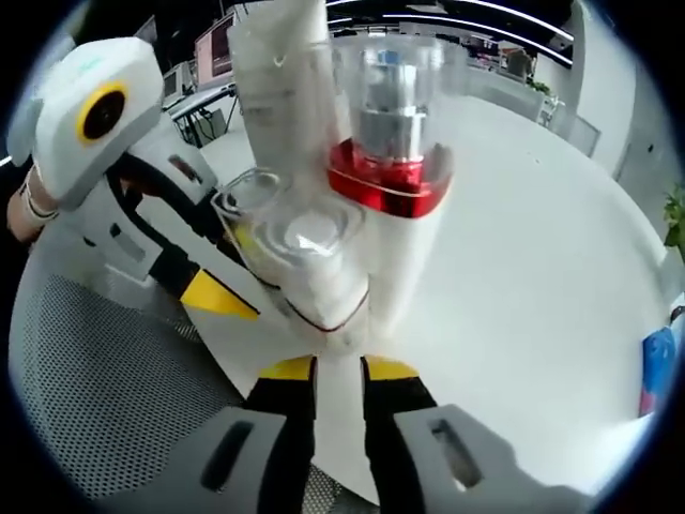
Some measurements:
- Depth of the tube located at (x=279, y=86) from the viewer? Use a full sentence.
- The tube located at (x=279, y=86) appears at a camera distance of 5.7 cm.
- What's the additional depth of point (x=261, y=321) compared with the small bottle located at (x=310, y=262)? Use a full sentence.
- Subtracting the depth of the small bottle located at (x=310, y=262) from that of point (x=261, y=321) gives 10.8 cm.
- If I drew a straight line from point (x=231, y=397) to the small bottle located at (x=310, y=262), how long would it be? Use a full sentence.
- The actual distance between point (x=231, y=397) and the small bottle located at (x=310, y=262) is close to 16.3 cm.
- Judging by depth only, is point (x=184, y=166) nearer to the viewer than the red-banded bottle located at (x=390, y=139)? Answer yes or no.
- no
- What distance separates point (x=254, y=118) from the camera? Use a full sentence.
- The z-distance from the camera to point (x=254, y=118) is 7.6 cm.
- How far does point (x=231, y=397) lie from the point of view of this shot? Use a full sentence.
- The estimated depth of point (x=231, y=397) from the camera is 14.3 cm.
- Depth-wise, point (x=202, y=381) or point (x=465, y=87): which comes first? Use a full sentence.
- Checking point (x=202, y=381) against point (x=465, y=87), the one with less depth is point (x=202, y=381).
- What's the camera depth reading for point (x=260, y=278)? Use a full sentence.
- Point (x=260, y=278) sits 9.4 cm from the camera.
